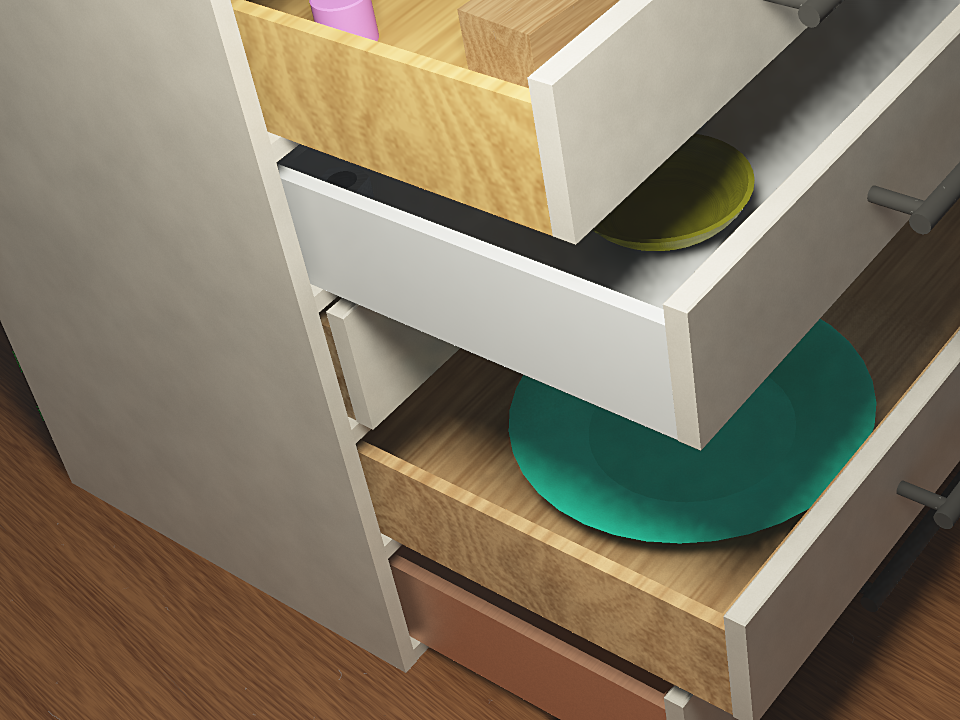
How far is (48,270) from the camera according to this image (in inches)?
41.15

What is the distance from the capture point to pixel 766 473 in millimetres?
994

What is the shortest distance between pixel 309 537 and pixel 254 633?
0.108 m

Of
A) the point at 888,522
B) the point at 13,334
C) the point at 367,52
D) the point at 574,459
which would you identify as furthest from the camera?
the point at 13,334

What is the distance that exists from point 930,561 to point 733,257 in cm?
41.6

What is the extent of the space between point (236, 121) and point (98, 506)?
1.598 feet

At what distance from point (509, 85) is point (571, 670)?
1.264 feet

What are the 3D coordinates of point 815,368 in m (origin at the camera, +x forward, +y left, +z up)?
(1.039, -0.198, -0.005)

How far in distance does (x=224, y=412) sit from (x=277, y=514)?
0.078 metres

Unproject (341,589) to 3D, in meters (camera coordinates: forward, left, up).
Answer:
(1.055, 0.083, -0.138)

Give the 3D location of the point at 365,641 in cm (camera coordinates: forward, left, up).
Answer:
(107.9, 7.0, -17.3)

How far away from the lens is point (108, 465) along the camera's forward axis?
1176mm

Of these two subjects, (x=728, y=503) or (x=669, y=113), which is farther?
(x=728, y=503)

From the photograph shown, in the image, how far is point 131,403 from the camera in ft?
3.567

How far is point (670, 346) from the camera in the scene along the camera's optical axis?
0.729 m

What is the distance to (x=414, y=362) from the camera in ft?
3.113

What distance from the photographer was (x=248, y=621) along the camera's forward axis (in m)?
1.120

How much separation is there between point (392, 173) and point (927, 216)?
23.9 cm

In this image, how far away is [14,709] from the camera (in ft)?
3.594

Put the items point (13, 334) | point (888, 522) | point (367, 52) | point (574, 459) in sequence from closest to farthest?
point (367, 52) < point (888, 522) < point (574, 459) < point (13, 334)

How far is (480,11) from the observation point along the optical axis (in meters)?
0.812

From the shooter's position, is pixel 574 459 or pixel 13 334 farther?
pixel 13 334

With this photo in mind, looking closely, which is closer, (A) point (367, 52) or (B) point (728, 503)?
(A) point (367, 52)
